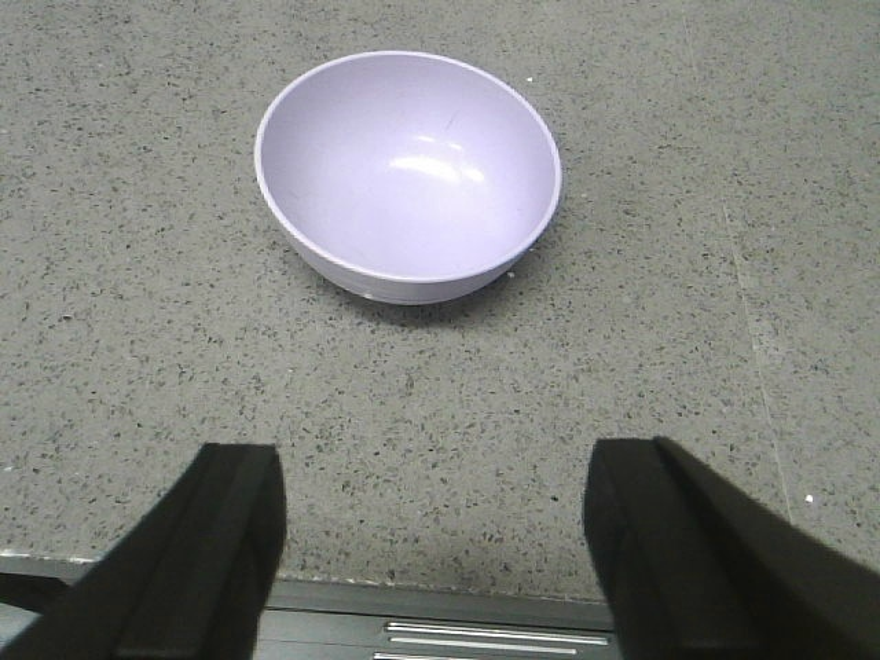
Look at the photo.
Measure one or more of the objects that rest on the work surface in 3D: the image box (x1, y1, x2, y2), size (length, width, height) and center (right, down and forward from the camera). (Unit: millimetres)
- light purple bowl: [254, 51, 561, 304], [130, 128, 58], [-16, -62, 317] mm

